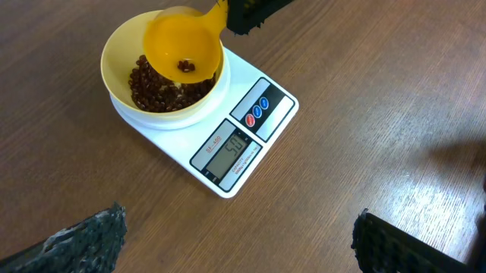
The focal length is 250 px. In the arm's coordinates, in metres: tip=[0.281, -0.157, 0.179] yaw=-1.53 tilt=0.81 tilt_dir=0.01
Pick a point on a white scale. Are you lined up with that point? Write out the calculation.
White scale: at (218, 147)
Where the gripper would land if lowered straight down: (236, 226)
Offset right in the image ≈ -0.024 m
Offset up in the image ≈ 0.085 m
Image right, in the arm's axes = (cos(yaw), sin(yaw)) = (cos(-1.53), sin(-1.53)) = (0.041, -0.999)
Image up, in the arm's axes = (-sin(yaw), cos(yaw)) = (0.999, 0.041)
Move = offset right * image right + offset up * image up = -0.024 * (0.041, -0.999) + 0.085 * (0.999, 0.041) = (0.084, 0.027) m
New position = tip + move = (0.281, -0.157) + (0.084, 0.027) = (0.365, -0.130) m
Distance to move = sqrt(0.084^2 + 0.027^2) = 0.088 m
Lined up (within 0.02 m)? 0.088 >= 0.02, so no
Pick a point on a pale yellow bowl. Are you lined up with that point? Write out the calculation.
Pale yellow bowl: at (124, 48)
Where the gripper would land if lowered straight down: (236, 226)
Offset right in the image ≈ -0.127 m
Offset up in the image ≈ 0.181 m
Image right, in the arm's axes = (cos(yaw), sin(yaw)) = (cos(-1.53), sin(-1.53)) = (0.041, -0.999)
Image up, in the arm's axes = (-sin(yaw), cos(yaw)) = (0.999, 0.041)
Move = offset right * image right + offset up * image up = -0.127 * (0.041, -0.999) + 0.181 * (0.999, 0.041) = (0.176, 0.134) m
New position = tip + move = (0.281, -0.157) + (0.176, 0.134) = (0.457, -0.023) m
Distance to move = sqrt(0.176^2 + 0.134^2) = 0.221 m
Lined up (within 0.02 m)? 0.221 >= 0.02, so no
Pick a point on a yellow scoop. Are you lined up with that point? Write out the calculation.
Yellow scoop: at (181, 38)
Where the gripper would land if lowered straight down: (236, 226)
Offset right in the image ≈ -0.051 m
Offset up in the image ≈ 0.150 m
Image right, in the arm's axes = (cos(yaw), sin(yaw)) = (cos(-1.53), sin(-1.53)) = (0.041, -0.999)
Image up, in the arm's axes = (-sin(yaw), cos(yaw)) = (0.999, 0.041)
Move = offset right * image right + offset up * image up = -0.051 * (0.041, -0.999) + 0.150 * (0.999, 0.041) = (0.148, 0.057) m
New position = tip + move = (0.281, -0.157) + (0.148, 0.057) = (0.429, -0.100) m
Distance to move = sqrt(0.148^2 + 0.057^2) = 0.159 m
Lined up (within 0.02 m)? 0.159 >= 0.02, so no
